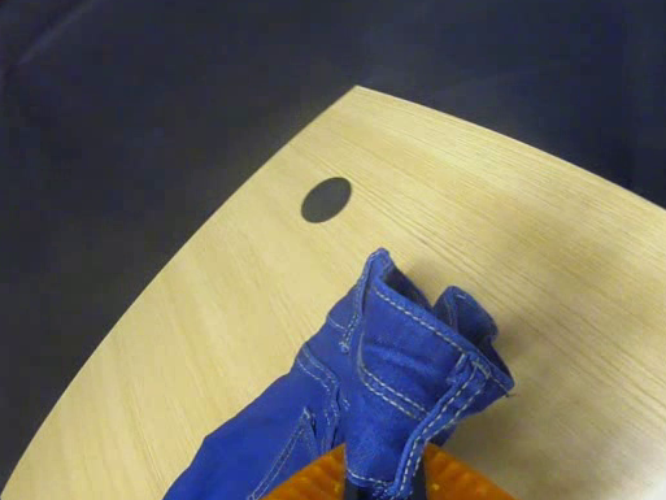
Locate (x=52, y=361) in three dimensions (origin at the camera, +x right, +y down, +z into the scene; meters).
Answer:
(-0.387, 0.161, 0.457)

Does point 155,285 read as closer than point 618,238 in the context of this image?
No

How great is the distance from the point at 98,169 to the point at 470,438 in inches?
16.32

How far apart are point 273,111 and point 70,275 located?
31.5 cm

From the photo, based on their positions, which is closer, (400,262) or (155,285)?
(400,262)

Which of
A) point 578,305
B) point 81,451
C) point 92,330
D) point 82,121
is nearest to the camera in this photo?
point 578,305

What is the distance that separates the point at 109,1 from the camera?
270mm

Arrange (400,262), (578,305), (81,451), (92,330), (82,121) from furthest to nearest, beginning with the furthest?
1. (92,330)
2. (81,451)
3. (82,121)
4. (400,262)
5. (578,305)

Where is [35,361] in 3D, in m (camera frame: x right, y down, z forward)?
(-0.406, 0.159, 0.440)

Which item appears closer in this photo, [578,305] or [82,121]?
[578,305]

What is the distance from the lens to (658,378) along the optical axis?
0.506ft

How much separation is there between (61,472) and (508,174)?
25.36 inches

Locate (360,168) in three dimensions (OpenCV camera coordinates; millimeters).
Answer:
(25, -89, 391)

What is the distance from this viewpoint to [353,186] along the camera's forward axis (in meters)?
0.38

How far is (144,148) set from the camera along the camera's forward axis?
1.274 feet

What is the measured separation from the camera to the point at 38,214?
35.3cm

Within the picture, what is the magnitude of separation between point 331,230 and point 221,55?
0.767 ft

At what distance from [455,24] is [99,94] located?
0.41 meters

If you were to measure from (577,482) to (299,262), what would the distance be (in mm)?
276

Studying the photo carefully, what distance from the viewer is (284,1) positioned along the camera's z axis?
360 mm

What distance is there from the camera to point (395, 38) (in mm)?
449

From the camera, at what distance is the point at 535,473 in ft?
0.53

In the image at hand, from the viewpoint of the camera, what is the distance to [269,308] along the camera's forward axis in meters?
0.34
